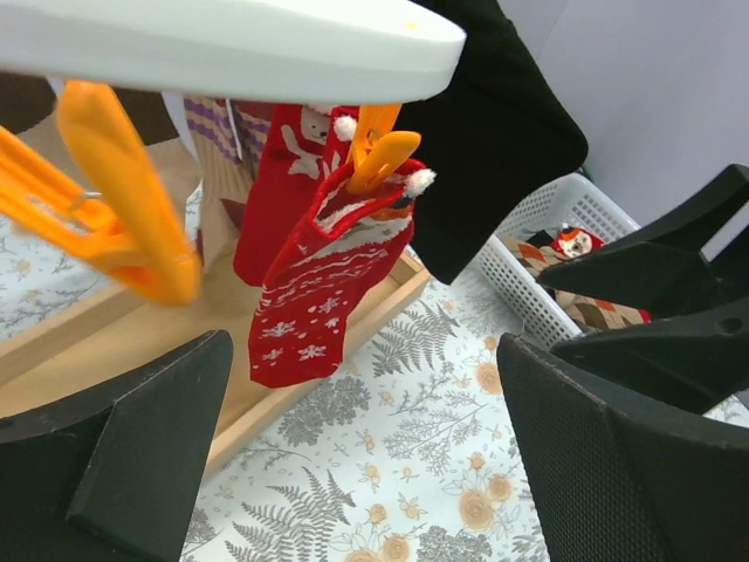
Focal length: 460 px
> Would a student be correct in claiming the camera is closer to the sock at [300, 295] than to the orange clip at [380, 149]?
no
> Were the photo printed and hung upside down on a wall, which of the sock at [300, 295] or the orange clip at [380, 149] would be seen nearer the ceiling?
the sock
